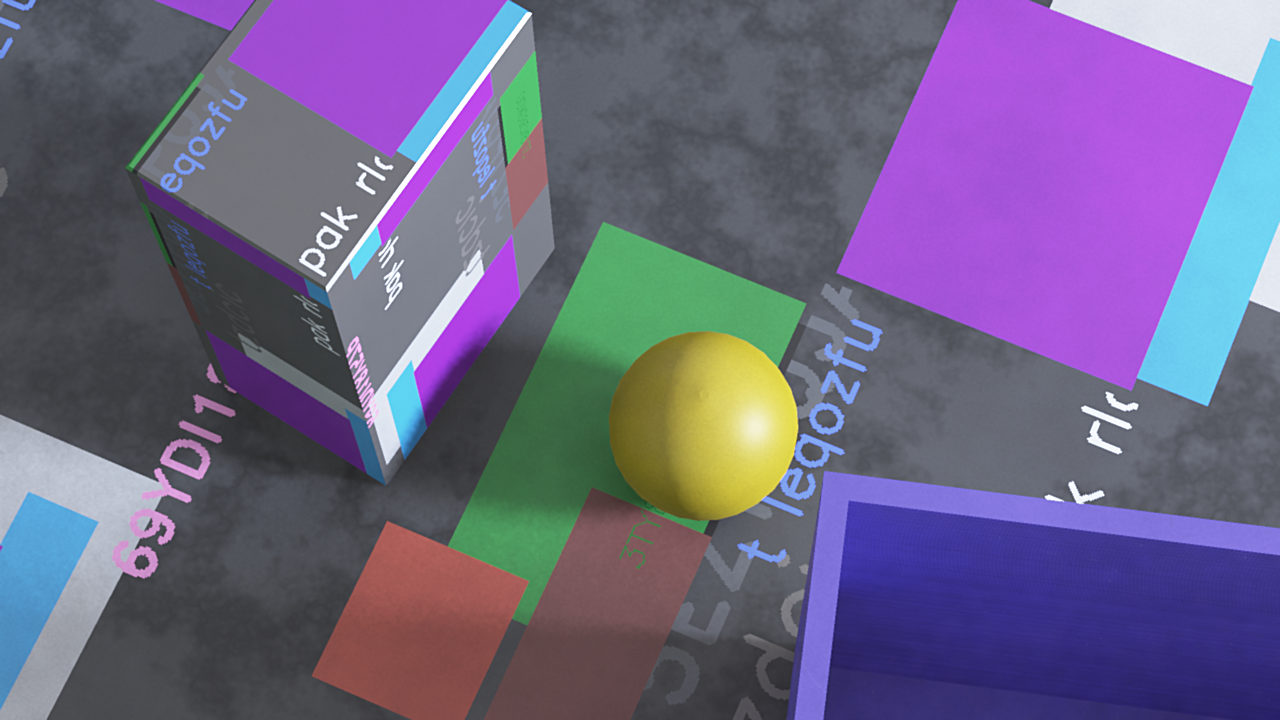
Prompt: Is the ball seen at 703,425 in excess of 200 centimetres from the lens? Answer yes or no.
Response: No.

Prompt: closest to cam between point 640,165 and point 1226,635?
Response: point 1226,635

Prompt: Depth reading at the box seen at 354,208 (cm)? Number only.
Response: 73.9

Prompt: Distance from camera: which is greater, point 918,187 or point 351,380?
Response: point 918,187

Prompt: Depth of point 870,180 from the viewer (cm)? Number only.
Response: 92.0

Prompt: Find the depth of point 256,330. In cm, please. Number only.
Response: 81.2

